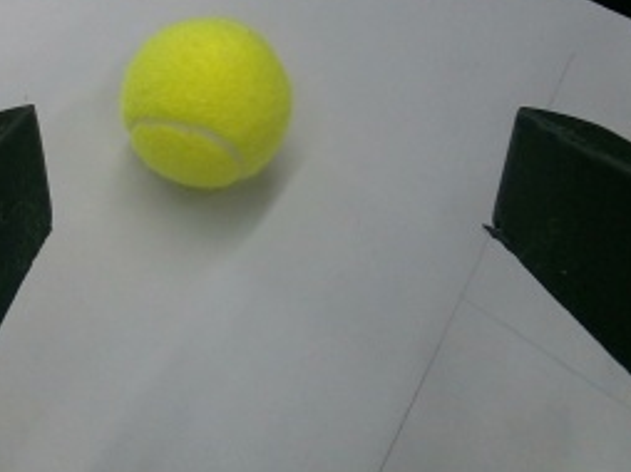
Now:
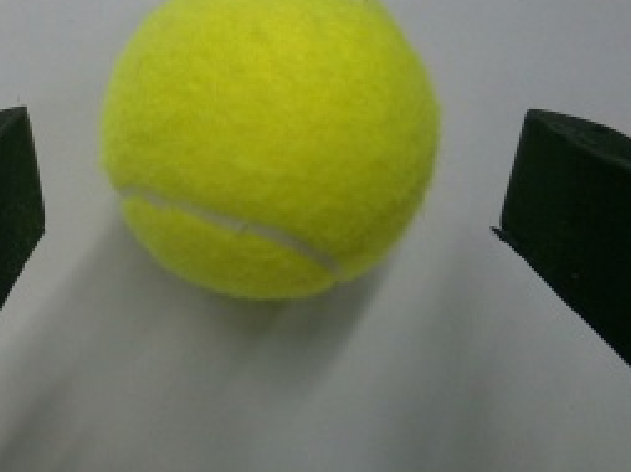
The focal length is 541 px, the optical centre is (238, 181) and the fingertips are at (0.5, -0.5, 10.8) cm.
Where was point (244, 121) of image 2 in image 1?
[191, 80]
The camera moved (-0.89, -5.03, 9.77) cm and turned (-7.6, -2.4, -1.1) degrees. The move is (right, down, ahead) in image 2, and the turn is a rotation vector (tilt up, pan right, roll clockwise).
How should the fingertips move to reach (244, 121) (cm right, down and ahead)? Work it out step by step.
In image 1: (191, 80)
Lens distortion: small
Without the rotation = (191, 80) rotated by (7.6, 2.4, 1.1) degrees = (215, 3)
Disparity in y = 3 - 121 = -118 px
Pixels from centre = 3 - 181 = -178 px
Depth = (focal length * move down - pixels from centre * move ahead) / disparity = (541 * (-5.03) - (-178) * 9.77) / (-118) = (-2721.23 - (-1739.06)) / (-118) = -982.17 / (-118) = 8.3 cm
Right of the camera = (x - centre x) * depth / focal length = (244 - 238) * 8.3 / 541 = 0.1 cm
Down from the camera = (y - centre y) * depth / focal length = (121 - 181) * 8.3 / 541 = -0.9 cm
Offset = (right, down, depth) - fingertips = (0.1, -0.9, 8.3) - (0.5, -0.5, 10.8) = (-0.4, -0.4, -2.5) cm
Between the fingers? maybe
